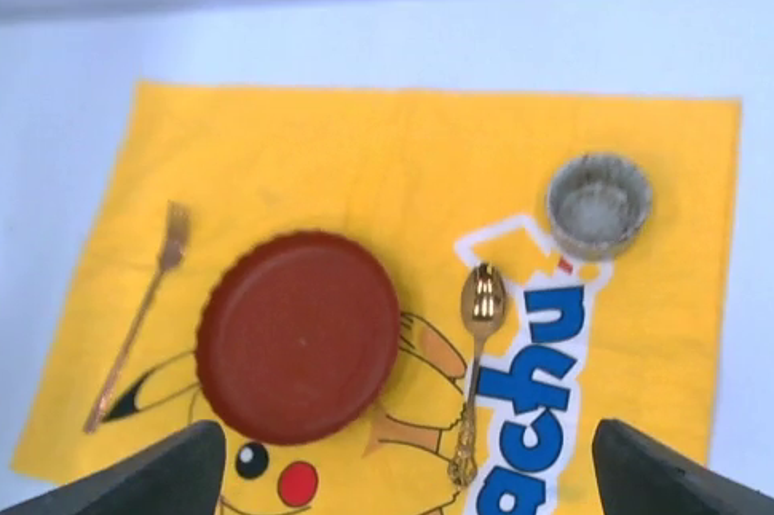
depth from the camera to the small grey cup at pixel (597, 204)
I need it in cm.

around 45.7 cm

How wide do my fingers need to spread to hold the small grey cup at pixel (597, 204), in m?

around 0.071 m

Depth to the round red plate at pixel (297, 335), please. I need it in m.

around 0.499 m

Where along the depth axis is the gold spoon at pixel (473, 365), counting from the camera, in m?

around 0.460 m

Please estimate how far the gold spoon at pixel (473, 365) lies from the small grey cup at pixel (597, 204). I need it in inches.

around 5.9 in

